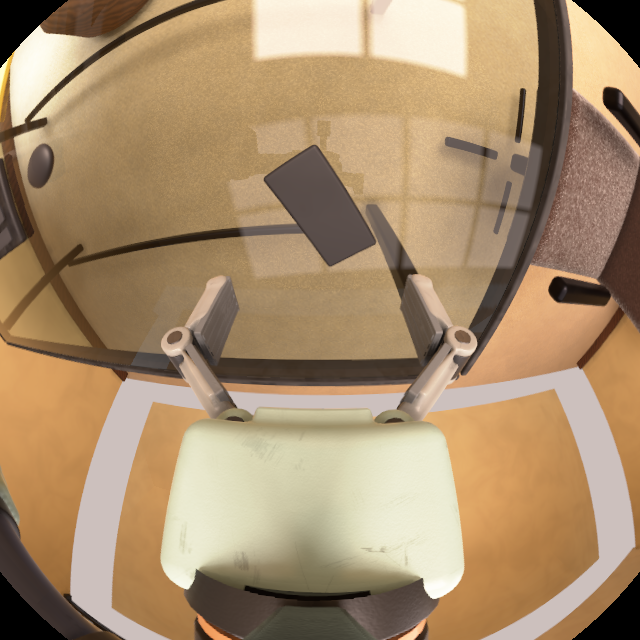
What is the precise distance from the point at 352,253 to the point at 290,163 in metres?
0.11

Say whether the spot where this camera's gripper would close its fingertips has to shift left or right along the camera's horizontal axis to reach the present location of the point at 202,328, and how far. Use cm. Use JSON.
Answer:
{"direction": "left", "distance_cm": 5.0}

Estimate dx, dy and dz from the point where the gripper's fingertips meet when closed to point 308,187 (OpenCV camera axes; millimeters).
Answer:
(-10, -105, 68)

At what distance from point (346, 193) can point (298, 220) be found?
0.176 ft

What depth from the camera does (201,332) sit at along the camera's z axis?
0.319 ft

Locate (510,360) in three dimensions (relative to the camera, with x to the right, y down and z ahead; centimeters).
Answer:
(164.6, 35.0, 165.5)

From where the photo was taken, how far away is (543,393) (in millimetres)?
2181

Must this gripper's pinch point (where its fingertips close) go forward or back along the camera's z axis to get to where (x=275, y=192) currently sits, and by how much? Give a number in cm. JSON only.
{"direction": "forward", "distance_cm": 7.1}

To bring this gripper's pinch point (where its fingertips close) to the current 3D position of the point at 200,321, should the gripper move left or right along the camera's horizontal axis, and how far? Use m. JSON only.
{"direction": "left", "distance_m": 0.053}

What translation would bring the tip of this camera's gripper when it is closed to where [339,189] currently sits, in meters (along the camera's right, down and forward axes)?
(0.019, -0.104, 0.068)

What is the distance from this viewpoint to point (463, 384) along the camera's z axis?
6.154ft

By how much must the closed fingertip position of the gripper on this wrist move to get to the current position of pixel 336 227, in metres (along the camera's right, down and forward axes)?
(0.017, -0.075, 0.096)

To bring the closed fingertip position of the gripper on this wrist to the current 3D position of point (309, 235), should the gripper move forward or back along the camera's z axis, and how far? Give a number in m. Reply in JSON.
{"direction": "forward", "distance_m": 0.102}

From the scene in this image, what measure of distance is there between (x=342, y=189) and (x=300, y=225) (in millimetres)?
55

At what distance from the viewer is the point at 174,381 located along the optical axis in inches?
75.17

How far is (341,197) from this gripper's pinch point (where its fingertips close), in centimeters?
12.4

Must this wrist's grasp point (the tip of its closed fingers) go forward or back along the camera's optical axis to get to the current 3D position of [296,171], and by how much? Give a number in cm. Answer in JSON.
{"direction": "forward", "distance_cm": 5.7}

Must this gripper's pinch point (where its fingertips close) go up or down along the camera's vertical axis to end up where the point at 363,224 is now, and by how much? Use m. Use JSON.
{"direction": "up", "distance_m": 0.078}

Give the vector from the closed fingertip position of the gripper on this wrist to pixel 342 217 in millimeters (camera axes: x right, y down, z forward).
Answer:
(23, -83, 88)

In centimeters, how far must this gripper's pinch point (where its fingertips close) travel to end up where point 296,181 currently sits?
12.8
